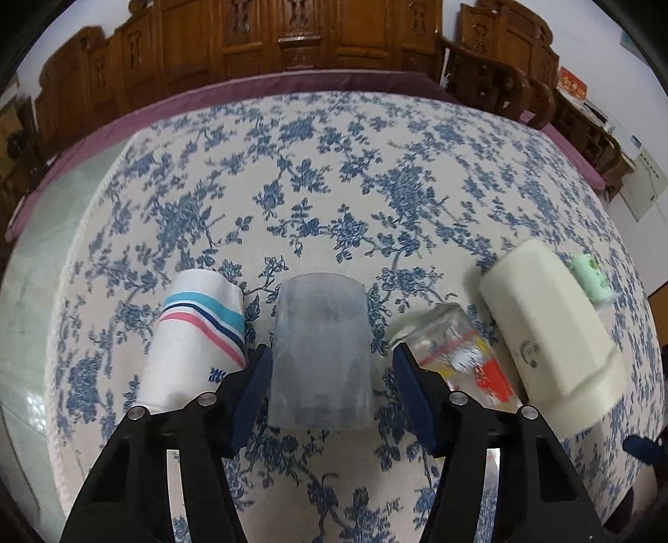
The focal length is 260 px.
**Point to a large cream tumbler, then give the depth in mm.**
(551, 330), 115 mm

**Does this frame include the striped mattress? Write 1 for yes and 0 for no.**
0

